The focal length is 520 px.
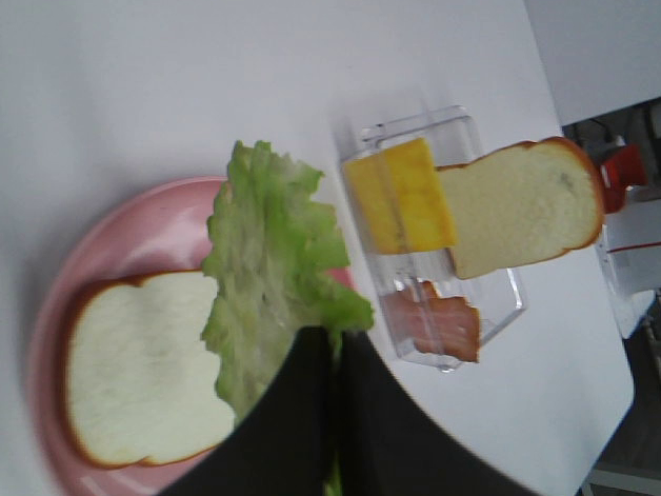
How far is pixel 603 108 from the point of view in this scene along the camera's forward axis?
0.652 m

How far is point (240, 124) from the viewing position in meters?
0.363

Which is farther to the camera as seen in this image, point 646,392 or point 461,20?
point 646,392

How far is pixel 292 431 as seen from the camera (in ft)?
0.253

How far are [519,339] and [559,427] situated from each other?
0.381ft

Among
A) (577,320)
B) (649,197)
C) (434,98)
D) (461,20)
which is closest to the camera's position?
(434,98)

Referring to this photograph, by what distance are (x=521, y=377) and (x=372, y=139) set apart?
32.1cm

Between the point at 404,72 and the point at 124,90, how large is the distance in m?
0.274

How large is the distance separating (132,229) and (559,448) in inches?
20.35

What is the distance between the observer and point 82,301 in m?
0.265

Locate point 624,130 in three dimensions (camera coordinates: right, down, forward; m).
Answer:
(1.601, -0.643, 2.843)

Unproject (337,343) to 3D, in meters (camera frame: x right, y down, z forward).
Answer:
(0.001, 0.020, 0.108)

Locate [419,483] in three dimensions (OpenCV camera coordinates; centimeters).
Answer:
(1.0, 2.8, 6.3)

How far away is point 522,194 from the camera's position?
0.431m

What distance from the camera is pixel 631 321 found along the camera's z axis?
1.771 meters

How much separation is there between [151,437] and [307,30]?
31.7 cm

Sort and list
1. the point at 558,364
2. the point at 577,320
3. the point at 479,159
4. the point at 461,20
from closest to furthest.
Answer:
1. the point at 479,159
2. the point at 461,20
3. the point at 558,364
4. the point at 577,320

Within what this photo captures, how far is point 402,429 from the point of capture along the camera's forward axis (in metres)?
0.077

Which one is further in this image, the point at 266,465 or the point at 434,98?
the point at 434,98

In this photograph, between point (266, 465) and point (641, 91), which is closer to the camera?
point (266, 465)

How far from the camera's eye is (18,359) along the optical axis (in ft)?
0.859

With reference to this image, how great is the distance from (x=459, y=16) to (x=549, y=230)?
0.911 feet

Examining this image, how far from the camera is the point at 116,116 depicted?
1.007 feet
